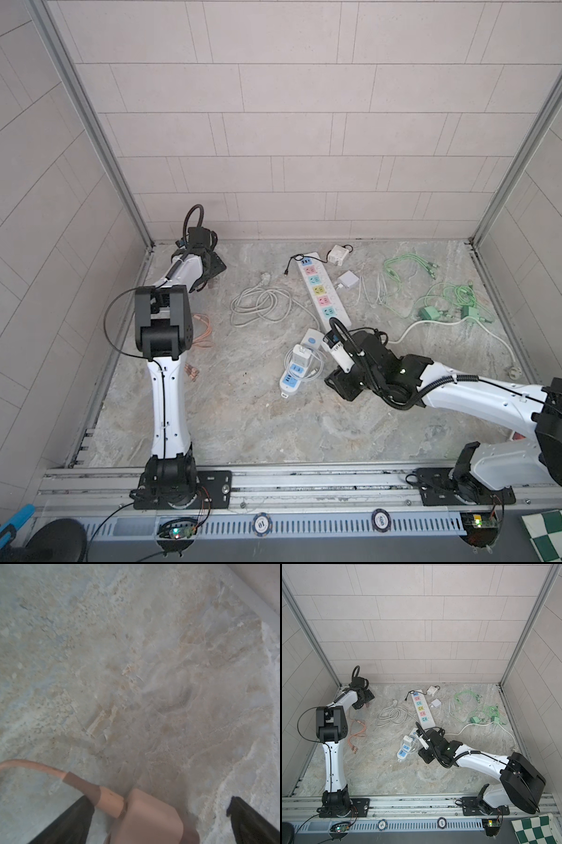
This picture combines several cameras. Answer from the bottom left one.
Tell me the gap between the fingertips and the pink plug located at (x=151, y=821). 10 millimetres.
